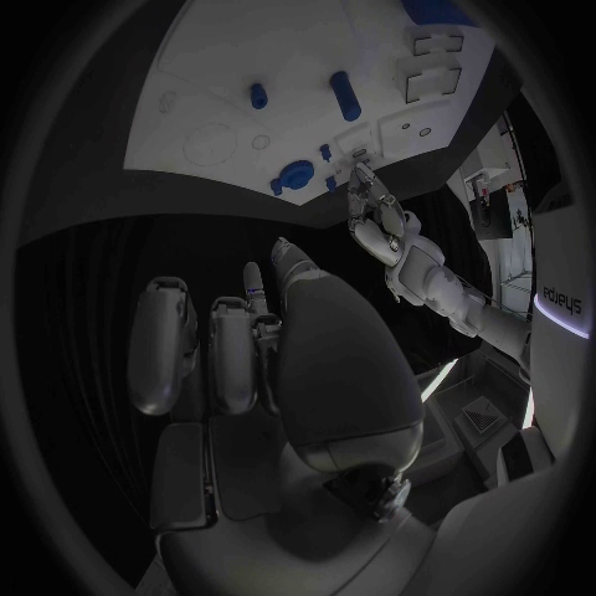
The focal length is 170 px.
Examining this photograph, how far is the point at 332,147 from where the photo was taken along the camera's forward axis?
0.736ft

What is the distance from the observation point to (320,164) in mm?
270

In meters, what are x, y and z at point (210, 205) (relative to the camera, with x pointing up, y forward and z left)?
(0.149, 0.293, 0.169)

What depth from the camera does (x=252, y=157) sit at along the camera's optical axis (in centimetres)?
20.3

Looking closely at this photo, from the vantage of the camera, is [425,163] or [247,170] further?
[425,163]

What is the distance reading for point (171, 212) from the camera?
253 millimetres

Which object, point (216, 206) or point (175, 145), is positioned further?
point (216, 206)

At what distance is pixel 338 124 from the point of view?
17.7 centimetres

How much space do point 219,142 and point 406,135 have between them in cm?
29.3

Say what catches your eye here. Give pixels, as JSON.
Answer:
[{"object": "board", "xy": [224, 98]}]

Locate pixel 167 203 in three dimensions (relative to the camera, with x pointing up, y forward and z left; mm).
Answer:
(129, 218, 217)

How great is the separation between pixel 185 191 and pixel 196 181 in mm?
29

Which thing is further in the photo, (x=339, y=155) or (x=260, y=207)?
(x=260, y=207)

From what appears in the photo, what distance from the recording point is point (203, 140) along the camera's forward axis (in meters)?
0.14

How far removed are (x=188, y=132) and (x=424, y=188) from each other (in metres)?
0.72

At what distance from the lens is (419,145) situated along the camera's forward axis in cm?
21.9

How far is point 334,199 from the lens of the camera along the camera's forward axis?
474 mm

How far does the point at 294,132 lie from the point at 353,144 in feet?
0.37
